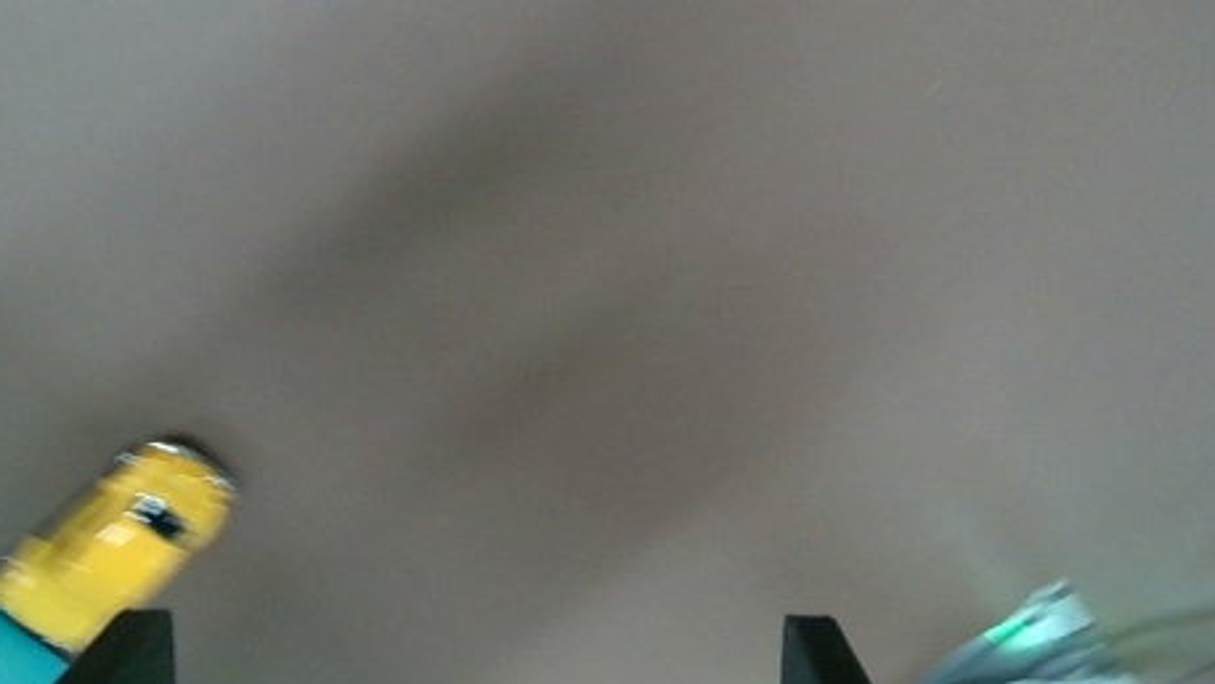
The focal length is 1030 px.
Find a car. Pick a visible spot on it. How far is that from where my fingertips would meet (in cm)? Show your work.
Where the fingertips would meet: pixel (482, 633), depth ≈ 16.4 cm
Car: pixel (118, 534), depth ≈ 40.9 cm
Ahead = object depth - fingertip depth = 40.9 - 16.4 = 24.5 cm
Right of the fingertips ≈ -16.1 cm
Down from the fingertips ≈ 5.4 cm
Total distance = √(ahead² + right² + down²) = √(24.5² + (-16.1)² + 5.4²) = 29.8 cm
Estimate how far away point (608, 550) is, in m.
0.510
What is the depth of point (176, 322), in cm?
42.6
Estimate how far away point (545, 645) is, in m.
0.521
